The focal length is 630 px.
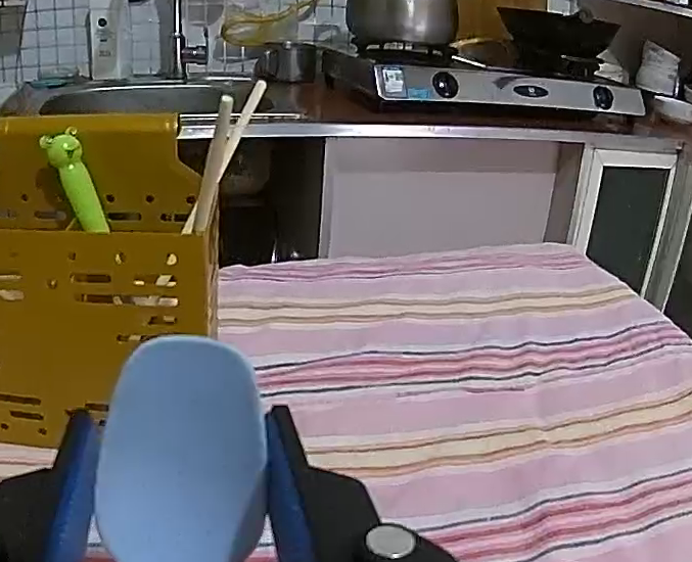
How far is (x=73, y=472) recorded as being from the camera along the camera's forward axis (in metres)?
0.092

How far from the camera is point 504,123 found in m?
1.196

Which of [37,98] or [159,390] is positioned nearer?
[159,390]

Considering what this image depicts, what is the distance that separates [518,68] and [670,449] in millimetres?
1153

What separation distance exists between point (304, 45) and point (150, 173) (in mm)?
1260

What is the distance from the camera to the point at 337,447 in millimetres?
335

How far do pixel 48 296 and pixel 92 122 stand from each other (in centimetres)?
10.6

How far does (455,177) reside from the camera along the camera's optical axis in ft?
4.102

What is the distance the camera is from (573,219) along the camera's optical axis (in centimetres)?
133.9

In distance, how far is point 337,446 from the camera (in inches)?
13.19

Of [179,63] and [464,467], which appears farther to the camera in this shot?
[179,63]

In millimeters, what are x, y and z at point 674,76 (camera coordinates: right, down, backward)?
(1067, -600, -1710)

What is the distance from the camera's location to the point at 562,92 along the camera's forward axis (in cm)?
127.4

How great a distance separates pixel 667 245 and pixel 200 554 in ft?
5.185

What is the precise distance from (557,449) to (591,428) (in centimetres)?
3.5

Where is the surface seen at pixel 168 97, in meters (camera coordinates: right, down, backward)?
(-0.350, -0.374, -1.202)

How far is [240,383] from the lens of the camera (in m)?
0.109

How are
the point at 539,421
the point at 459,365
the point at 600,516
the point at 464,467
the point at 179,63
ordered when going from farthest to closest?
1. the point at 179,63
2. the point at 459,365
3. the point at 539,421
4. the point at 464,467
5. the point at 600,516

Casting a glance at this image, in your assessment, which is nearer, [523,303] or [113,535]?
[113,535]

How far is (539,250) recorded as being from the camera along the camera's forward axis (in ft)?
1.919

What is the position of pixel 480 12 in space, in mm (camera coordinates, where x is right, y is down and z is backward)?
(411, -727, -1626)

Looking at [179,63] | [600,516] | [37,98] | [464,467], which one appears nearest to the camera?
[600,516]

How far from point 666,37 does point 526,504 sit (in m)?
1.955
